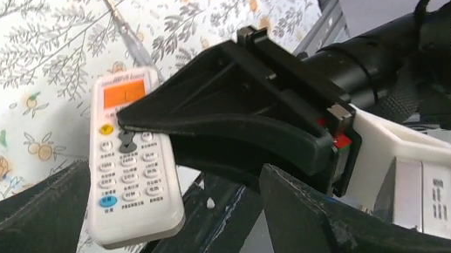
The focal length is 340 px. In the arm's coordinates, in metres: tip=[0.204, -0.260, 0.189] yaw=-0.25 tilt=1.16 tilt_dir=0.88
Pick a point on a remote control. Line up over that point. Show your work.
Remote control: pixel (135, 203)
Where the gripper would land: (113, 170)
Offset right in the image ≈ 0.001 m
Offset up in the image ≈ -0.016 m
Image right, in the arm's axes = (cos(yaw), sin(yaw)) = (cos(-0.25), sin(-0.25)) = (0.969, -0.247)
Image up, in the arm's axes = (-sin(yaw), cos(yaw)) = (0.247, 0.969)
Move = offset right · image right + offset up · image up = 0.001 · (0.969, -0.247) + (-0.016) · (0.247, 0.969) = (-0.003, -0.016) m
New position = tip + move = (0.204, -0.260) + (-0.003, -0.016) = (0.201, -0.276) m
Distance to move = √((-0.003)² + (-0.016)²) = 0.016 m
Lined up to begin with (within 0.02 m)? 0.016 < 0.02, so yes
